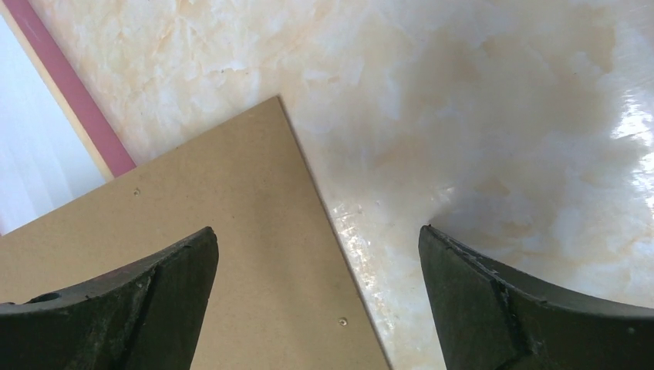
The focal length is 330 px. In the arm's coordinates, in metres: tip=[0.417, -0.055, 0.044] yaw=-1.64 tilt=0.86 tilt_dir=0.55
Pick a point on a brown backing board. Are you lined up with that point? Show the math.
Brown backing board: at (230, 183)
Where the gripper would land if lowered vertically: (348, 218)
Gap right in the image: about -0.061 m
Gap up in the image: about 0.016 m
Image right, in the arm's axes = (cos(yaw), sin(yaw)) = (cos(-1.64), sin(-1.64)) = (-0.069, -0.998)
Image up, in the arm's axes = (-sin(yaw), cos(yaw)) = (0.998, -0.069)
Move = gap right * image right + gap up * image up = -0.061 * (-0.069, -0.998) + 0.016 * (0.998, -0.069) = (0.020, 0.060) m
New position = tip + move = (0.417, -0.055) + (0.020, 0.060) = (0.437, 0.005) m
Distance to move = sqrt(0.020^2 + 0.060^2) = 0.063 m
Lined up (within 0.02 m)? 0.063 >= 0.02, so no
